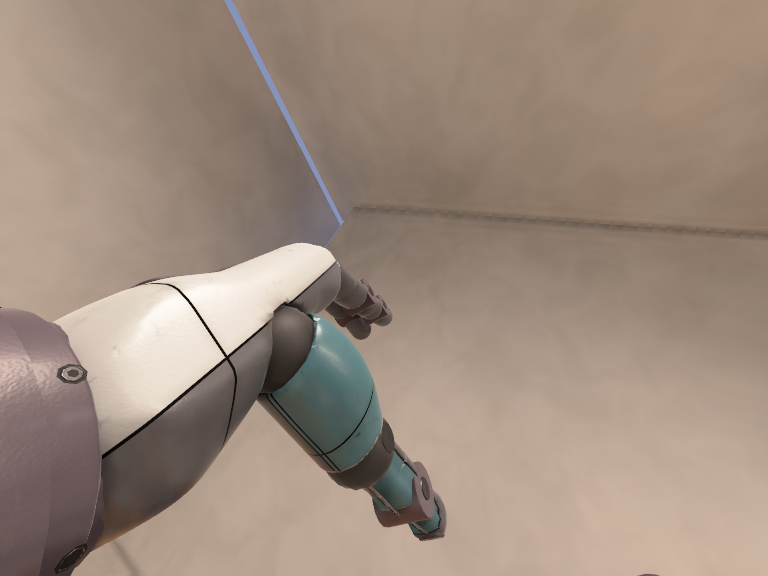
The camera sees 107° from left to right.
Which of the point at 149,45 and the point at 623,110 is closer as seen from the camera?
the point at 623,110

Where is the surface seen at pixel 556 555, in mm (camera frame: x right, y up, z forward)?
(784, -1216, 1294)

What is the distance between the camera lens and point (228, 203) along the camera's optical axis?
249.6 centimetres

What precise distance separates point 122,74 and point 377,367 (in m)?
2.50

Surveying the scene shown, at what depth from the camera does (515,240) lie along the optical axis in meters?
2.45

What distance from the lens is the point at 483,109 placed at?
2008 mm

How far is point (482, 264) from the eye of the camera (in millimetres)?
2393

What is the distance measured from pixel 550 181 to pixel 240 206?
2.63 metres

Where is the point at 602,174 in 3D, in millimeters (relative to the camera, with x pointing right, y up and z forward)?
(1546, 803, 2013)

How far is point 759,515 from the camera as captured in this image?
3.941 ft

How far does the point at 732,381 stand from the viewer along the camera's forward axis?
148.7 cm

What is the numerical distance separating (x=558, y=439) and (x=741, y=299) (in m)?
1.42

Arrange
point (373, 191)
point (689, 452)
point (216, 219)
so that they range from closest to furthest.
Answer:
point (689, 452)
point (216, 219)
point (373, 191)

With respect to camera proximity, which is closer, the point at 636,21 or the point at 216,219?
the point at 636,21

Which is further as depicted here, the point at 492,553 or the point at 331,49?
the point at 331,49

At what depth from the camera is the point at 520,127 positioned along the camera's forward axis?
2.00m

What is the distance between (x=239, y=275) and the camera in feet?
0.30

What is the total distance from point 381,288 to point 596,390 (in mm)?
1648

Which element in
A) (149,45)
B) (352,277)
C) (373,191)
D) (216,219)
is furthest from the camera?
(373,191)

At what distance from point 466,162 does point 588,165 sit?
2.819ft

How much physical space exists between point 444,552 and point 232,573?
3.936ft

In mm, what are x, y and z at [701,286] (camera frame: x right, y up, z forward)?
(2016, 10, 1807)

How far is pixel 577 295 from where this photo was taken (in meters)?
2.00
